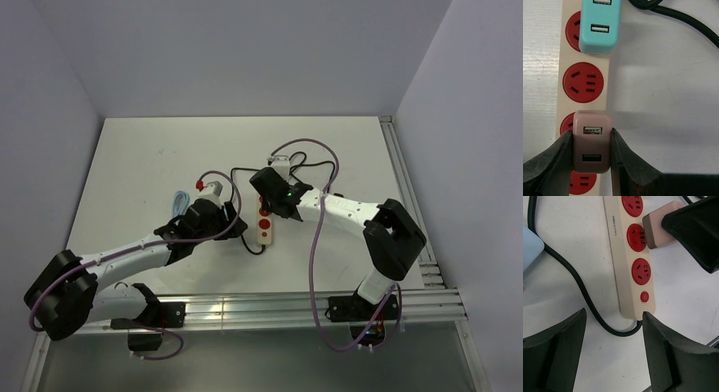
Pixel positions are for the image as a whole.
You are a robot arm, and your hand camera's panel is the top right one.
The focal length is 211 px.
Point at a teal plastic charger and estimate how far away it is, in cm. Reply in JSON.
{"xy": [599, 18], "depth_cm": 13.9}
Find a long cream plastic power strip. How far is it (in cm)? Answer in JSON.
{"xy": [584, 61], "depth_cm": 18.9}
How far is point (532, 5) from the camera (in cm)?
21.6
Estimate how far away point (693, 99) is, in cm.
21.3
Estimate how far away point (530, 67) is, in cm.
22.4
